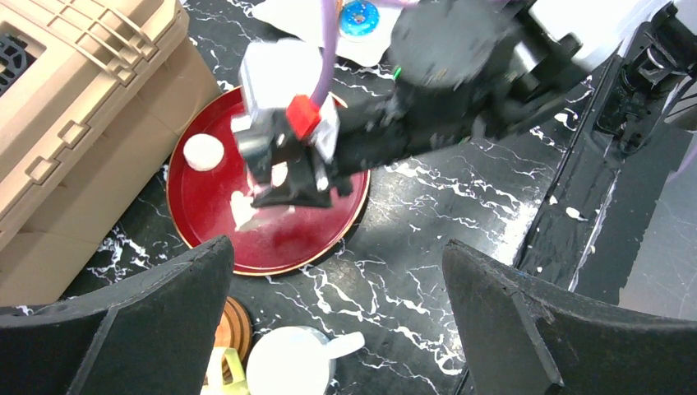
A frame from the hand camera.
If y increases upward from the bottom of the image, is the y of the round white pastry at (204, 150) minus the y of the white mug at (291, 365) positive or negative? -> positive
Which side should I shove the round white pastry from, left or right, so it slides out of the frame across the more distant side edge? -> left
